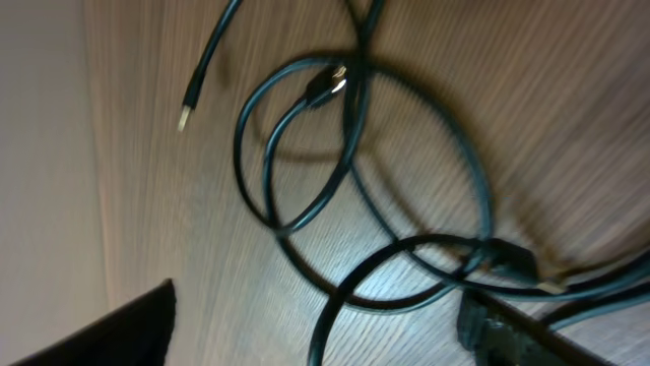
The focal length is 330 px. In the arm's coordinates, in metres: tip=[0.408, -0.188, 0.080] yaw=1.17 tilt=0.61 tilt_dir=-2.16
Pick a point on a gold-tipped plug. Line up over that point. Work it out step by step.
Gold-tipped plug: pixel (186, 111)
Where the gripper would land: (424, 205)
Error right in the image ~ -0.190 m
Error up in the image ~ 0.035 m
Image right, in the arm's axes = (cos(yaw), sin(yaw)) = (cos(1.17), sin(1.17)) = (0.390, 0.921)
Image up, in the arm's axes = (-sin(yaw), cos(yaw)) = (-0.921, 0.390)
Move = error right * image right + error up * image up = -0.190 * (0.390, 0.921) + 0.035 * (-0.921, 0.390) = (-0.106, -0.161) m
Target = tip + move = (0.408, -0.188) + (-0.106, -0.161) = (0.302, -0.349) m
Length of the move = sqrt((-0.106)**2 + (-0.161)**2) = 0.193 m
Already lined up (within 0.02 m)? 0.193 >= 0.02, so no
